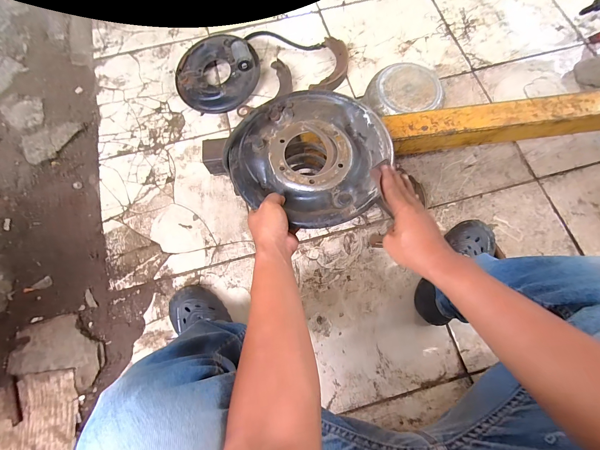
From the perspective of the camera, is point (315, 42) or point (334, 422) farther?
point (315, 42)

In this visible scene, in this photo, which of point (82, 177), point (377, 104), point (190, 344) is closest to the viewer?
point (190, 344)

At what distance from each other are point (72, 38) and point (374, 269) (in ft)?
4.069

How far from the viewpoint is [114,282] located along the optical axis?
0.723m

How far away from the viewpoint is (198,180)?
792 millimetres

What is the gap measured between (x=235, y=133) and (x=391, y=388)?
0.635 metres

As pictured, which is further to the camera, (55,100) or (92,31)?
(92,31)

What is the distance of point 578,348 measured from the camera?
9.07 inches

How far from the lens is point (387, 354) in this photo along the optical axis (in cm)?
65.0

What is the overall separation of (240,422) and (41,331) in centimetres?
72.5

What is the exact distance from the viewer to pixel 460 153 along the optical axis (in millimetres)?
814

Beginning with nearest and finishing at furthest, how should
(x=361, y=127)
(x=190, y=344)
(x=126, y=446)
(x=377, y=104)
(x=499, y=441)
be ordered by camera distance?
1. (x=126, y=446)
2. (x=499, y=441)
3. (x=190, y=344)
4. (x=361, y=127)
5. (x=377, y=104)

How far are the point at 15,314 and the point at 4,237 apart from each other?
0.698 feet

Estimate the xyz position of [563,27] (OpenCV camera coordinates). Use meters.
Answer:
(0.878, -0.658, 0.924)

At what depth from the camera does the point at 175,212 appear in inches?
30.33

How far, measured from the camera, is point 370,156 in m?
0.480

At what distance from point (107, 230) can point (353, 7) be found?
1080mm

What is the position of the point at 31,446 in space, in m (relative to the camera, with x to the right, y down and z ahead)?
(-0.569, 0.470, 0.587)

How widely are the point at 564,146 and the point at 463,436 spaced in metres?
0.893

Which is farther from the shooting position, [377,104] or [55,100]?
[55,100]

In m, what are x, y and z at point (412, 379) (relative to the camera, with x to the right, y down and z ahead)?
(0.256, 0.354, 0.633)

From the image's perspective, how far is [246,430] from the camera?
0.232 m

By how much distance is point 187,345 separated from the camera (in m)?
0.390
